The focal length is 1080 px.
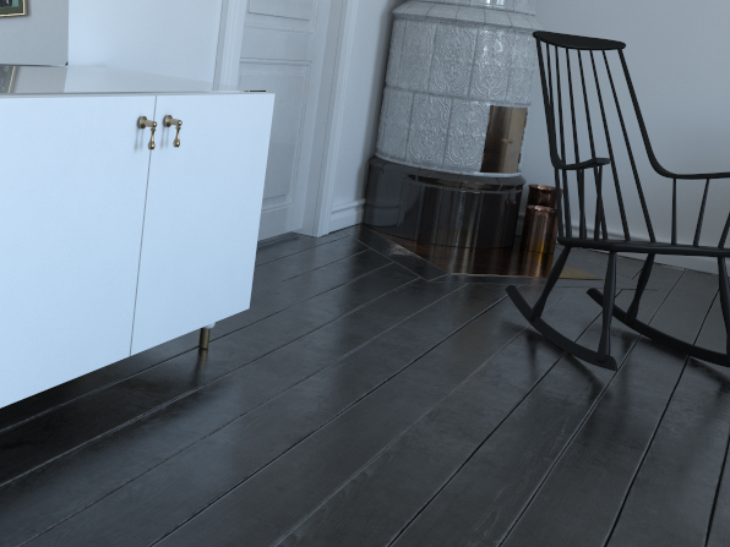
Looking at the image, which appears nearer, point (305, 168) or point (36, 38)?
point (36, 38)

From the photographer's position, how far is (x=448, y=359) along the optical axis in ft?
10.7

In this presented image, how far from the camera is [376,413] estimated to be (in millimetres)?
2726

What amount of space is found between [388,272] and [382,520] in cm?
222

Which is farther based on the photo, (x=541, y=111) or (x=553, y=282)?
(x=541, y=111)

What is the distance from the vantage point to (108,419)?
2424mm

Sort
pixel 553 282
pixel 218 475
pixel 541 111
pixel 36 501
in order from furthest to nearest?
pixel 541 111 > pixel 553 282 > pixel 218 475 > pixel 36 501

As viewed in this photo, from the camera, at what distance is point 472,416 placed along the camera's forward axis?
2.81m

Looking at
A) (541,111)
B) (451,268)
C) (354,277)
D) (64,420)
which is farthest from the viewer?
(541,111)

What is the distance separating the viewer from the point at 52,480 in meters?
2.09

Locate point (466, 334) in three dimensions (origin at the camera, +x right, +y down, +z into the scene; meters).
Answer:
(0.33, 0.20, 3.56)

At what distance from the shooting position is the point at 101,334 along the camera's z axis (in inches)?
92.9

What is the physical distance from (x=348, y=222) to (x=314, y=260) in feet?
2.73

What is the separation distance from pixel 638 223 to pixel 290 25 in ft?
6.78

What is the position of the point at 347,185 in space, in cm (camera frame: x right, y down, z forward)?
(-8, -42, 508)

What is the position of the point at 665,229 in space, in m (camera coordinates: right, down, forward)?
(1.44, -0.22, 5.30)

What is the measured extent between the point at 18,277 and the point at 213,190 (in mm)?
749

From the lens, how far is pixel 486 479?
7.95 ft

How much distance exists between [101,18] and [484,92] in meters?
2.28

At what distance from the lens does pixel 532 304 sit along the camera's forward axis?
162 inches

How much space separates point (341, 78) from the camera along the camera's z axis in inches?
184

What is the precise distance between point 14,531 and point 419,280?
8.32ft

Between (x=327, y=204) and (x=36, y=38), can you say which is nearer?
(x=36, y=38)
